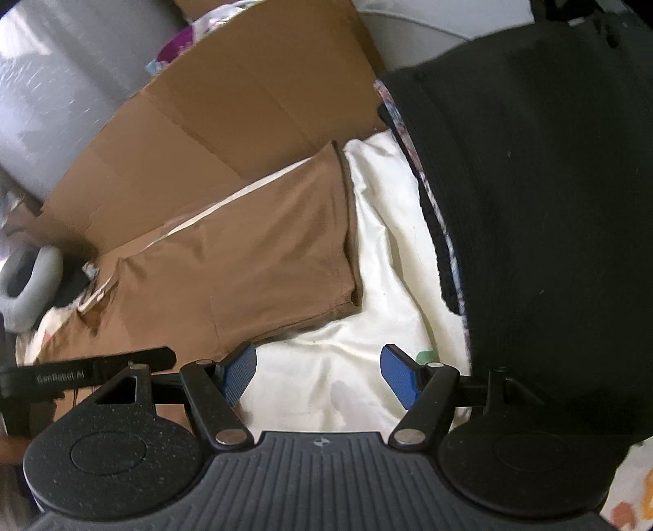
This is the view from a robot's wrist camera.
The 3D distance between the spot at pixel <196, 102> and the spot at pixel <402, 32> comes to 228 millimeters.
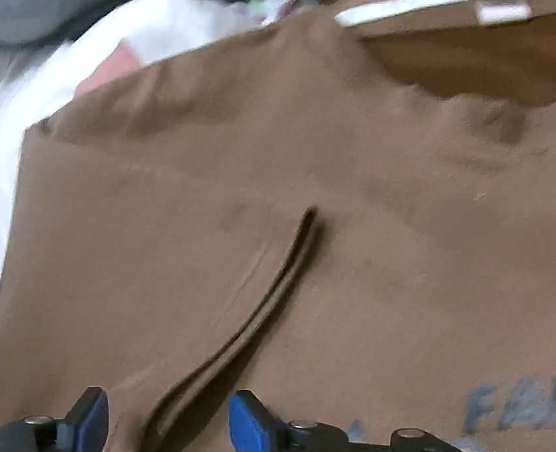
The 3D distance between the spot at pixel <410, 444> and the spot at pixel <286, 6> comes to 311 millimeters.
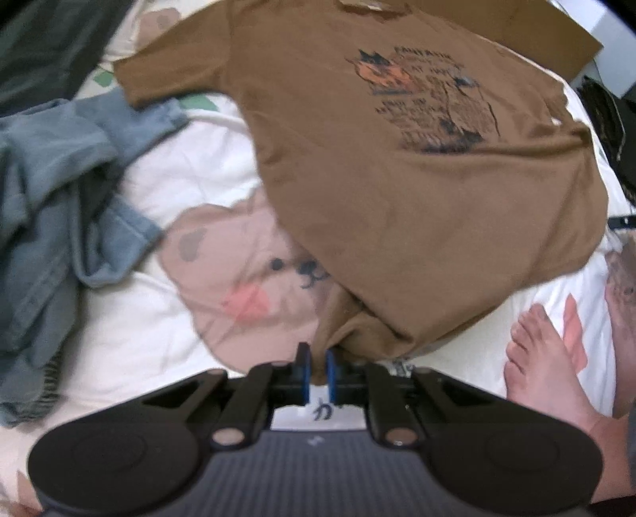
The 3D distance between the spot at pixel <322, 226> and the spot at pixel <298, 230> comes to 20 millimeters.
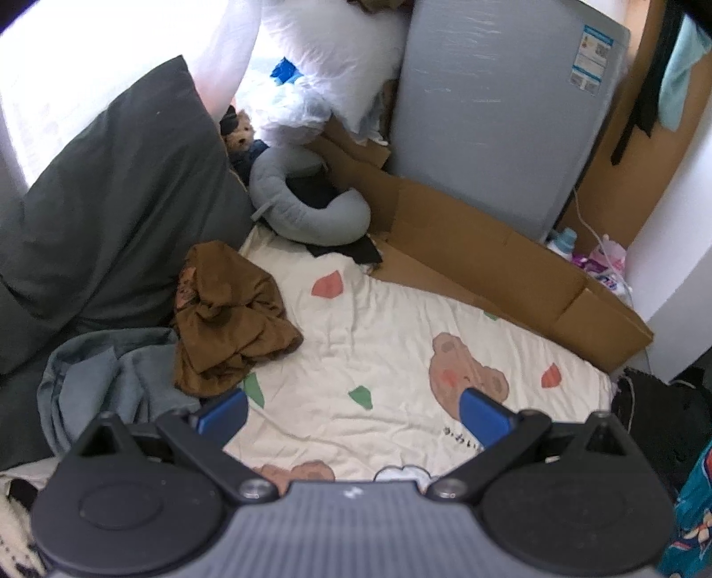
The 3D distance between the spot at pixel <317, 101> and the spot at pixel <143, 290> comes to 542 millimeters.
